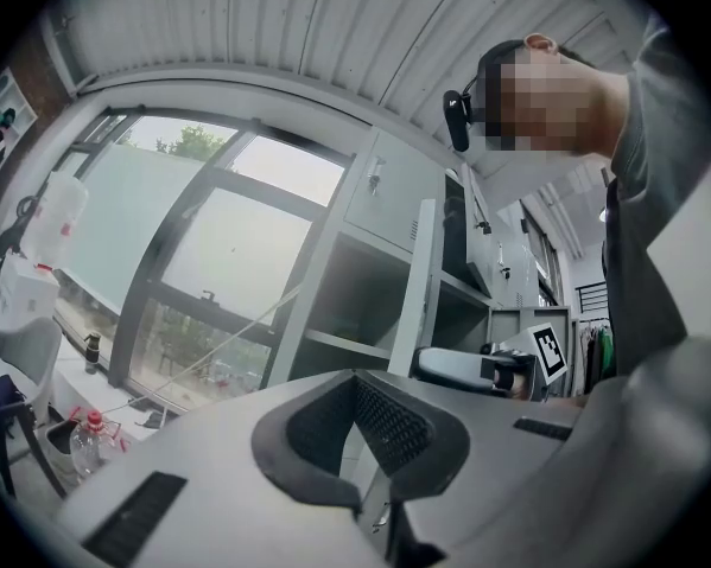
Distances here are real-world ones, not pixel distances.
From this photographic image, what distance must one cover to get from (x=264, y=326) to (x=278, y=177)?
105.5 centimetres

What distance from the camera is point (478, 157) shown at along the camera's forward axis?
127.4 centimetres

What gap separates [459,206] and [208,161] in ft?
5.21

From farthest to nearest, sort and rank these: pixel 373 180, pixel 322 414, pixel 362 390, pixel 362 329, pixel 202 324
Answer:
1. pixel 202 324
2. pixel 362 329
3. pixel 373 180
4. pixel 362 390
5. pixel 322 414

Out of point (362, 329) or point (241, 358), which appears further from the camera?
point (241, 358)

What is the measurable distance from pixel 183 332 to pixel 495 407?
1.27m

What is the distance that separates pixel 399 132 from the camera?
45.79 inches

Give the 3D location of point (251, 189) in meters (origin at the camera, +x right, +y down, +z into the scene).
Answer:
(-0.705, -0.645, 1.024)

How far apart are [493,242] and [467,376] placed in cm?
70.6

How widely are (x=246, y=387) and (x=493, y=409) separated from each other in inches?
46.09

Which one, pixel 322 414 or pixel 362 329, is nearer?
pixel 322 414

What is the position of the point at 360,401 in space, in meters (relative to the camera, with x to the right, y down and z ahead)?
(0.003, 0.071, 0.098)

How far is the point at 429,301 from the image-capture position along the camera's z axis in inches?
16.94

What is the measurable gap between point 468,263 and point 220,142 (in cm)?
192.3

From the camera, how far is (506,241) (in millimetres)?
678

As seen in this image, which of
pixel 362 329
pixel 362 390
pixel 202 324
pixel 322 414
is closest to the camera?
pixel 322 414

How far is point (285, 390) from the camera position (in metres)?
0.08

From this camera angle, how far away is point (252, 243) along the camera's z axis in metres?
0.97

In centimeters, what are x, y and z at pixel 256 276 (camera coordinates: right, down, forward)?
(-56.9, -4.0, 95.8)

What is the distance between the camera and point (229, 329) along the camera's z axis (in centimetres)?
85.9

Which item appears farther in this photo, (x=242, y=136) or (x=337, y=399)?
(x=242, y=136)

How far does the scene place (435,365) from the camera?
15.6 cm

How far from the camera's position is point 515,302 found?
61.2 centimetres
